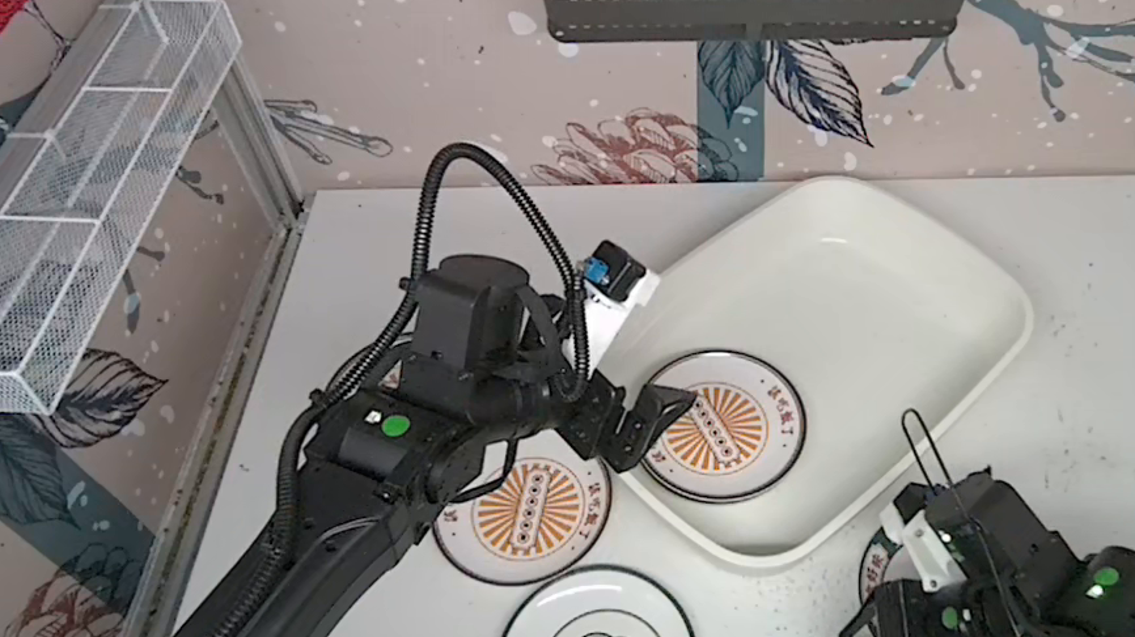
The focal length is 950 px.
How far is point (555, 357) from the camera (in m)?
0.670
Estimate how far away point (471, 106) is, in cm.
118.5
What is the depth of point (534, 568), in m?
0.901
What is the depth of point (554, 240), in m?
0.641
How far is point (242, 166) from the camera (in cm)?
119.4
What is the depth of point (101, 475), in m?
0.903
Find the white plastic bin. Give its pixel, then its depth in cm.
(889, 325), 106.9 cm
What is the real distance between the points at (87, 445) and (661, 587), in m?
0.555
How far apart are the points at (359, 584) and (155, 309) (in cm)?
64.3
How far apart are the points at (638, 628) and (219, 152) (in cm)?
75.4
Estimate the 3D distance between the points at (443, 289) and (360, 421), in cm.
8.9
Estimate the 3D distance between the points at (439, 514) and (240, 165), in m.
0.803
